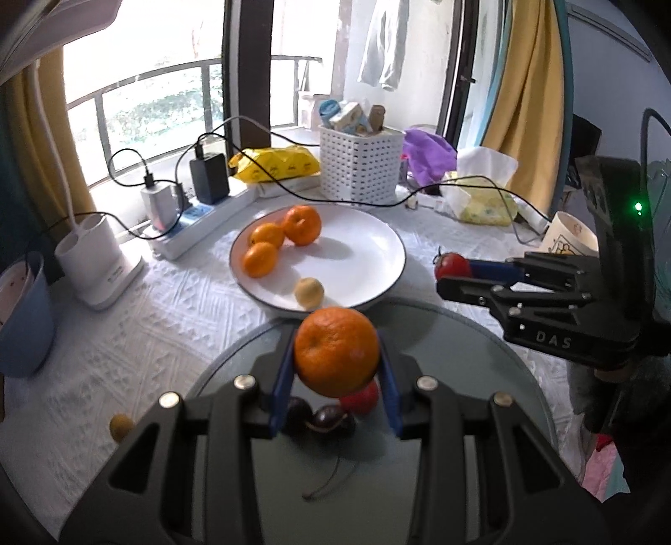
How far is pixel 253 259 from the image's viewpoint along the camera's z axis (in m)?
0.23

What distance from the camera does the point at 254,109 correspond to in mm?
363

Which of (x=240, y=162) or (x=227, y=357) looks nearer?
(x=227, y=357)

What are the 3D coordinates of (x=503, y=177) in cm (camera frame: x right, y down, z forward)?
(28.8, -15.9, 34.6)

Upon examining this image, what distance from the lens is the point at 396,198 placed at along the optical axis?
1.325 ft

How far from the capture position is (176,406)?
6.2 centimetres

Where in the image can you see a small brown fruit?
(120, 426)

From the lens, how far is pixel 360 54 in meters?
1.48

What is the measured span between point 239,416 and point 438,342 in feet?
0.62

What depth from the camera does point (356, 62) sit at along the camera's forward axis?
5.111ft

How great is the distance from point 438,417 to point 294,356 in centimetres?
6.1

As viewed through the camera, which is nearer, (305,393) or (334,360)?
(334,360)

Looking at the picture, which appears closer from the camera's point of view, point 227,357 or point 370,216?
point 227,357

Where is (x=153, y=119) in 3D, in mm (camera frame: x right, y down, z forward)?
(-1212, -1018, 1181)

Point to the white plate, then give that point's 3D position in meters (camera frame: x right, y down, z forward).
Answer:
(369, 247), at (0.040, -0.026, 0.289)

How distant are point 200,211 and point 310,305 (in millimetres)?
217

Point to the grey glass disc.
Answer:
(482,377)

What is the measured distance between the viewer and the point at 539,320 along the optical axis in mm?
93

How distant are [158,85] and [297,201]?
168.3 centimetres

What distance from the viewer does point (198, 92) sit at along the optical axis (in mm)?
1255
